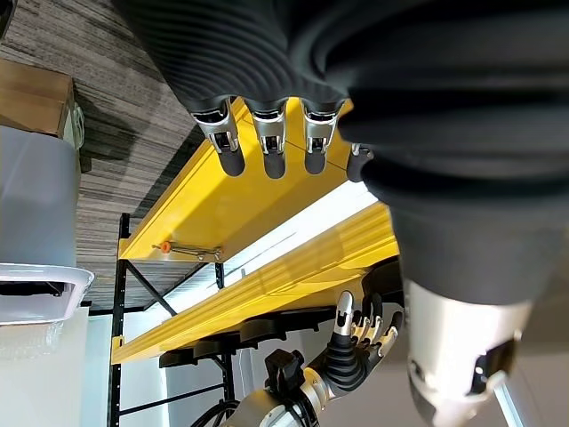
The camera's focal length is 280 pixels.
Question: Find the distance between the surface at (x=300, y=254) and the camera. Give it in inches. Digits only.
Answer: 13.0

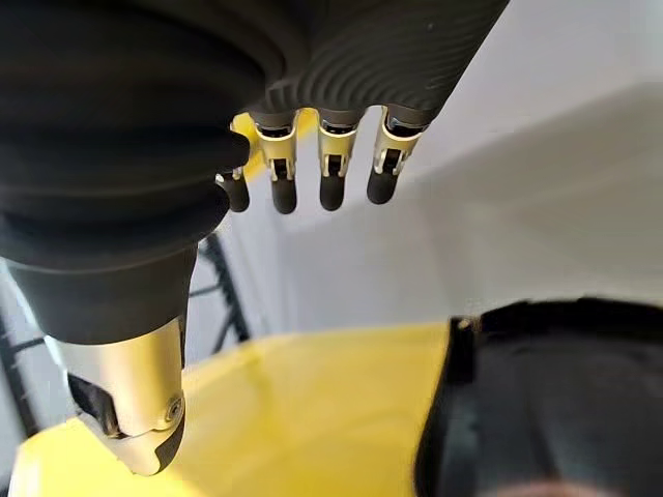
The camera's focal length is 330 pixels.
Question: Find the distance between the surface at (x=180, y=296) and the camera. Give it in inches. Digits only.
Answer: 3.2

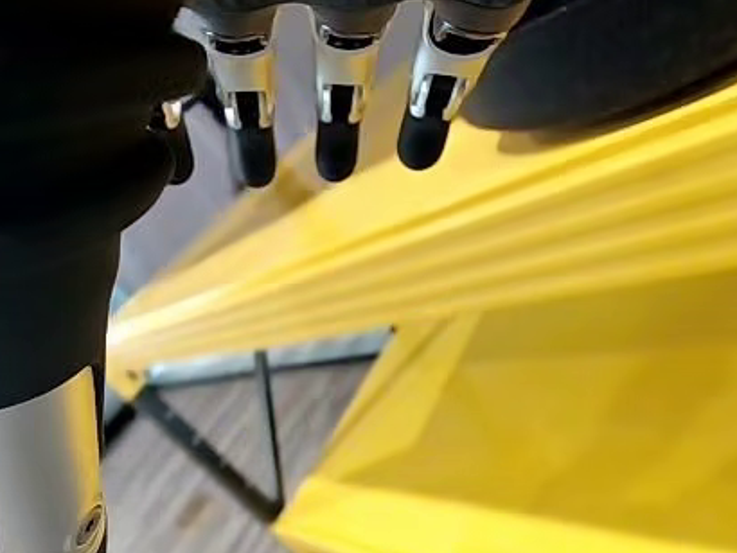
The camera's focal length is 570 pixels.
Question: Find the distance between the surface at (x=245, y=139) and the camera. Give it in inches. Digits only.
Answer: 6.6

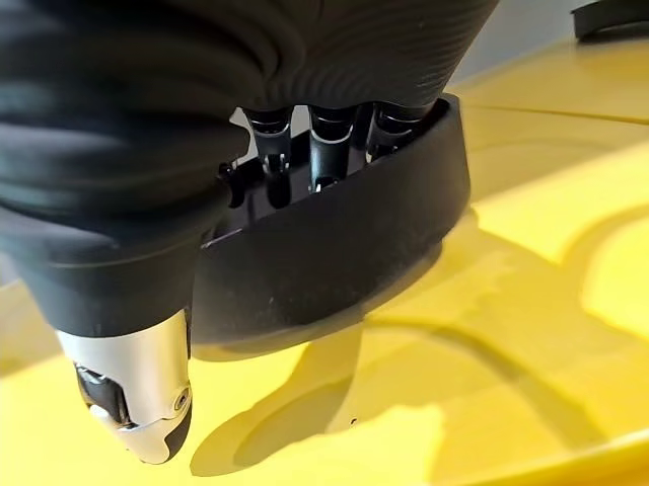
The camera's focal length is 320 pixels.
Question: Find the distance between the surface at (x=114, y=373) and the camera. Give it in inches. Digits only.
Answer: 3.0

